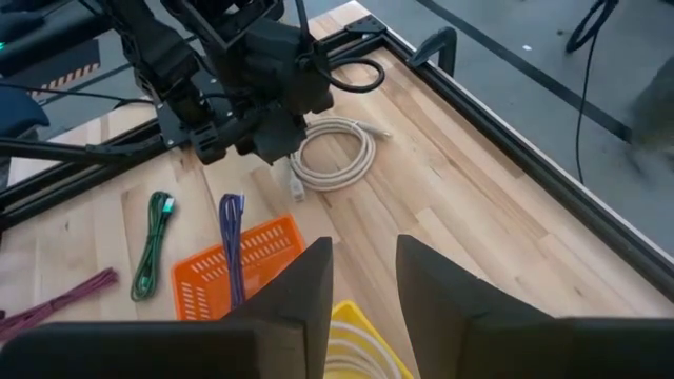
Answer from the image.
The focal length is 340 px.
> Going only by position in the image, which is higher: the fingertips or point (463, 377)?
The fingertips are higher in the image.
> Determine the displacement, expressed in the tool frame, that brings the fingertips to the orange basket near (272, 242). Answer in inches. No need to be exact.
In gripper coordinates, the offset from the fingertips to the orange basket near (272, 242) is 3in to the left, 6in down and 11in forward.
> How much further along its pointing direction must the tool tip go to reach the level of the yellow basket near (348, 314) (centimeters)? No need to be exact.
I'd say 18cm.
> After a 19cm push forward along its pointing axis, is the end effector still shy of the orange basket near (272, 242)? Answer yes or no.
Yes
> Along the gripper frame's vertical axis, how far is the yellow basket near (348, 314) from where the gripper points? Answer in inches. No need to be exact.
For the arm to point straight at the yellow basket near (348, 314), its up/down shift in the gripper's frame is 7in down.
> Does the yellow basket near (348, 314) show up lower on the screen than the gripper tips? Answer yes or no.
Yes.
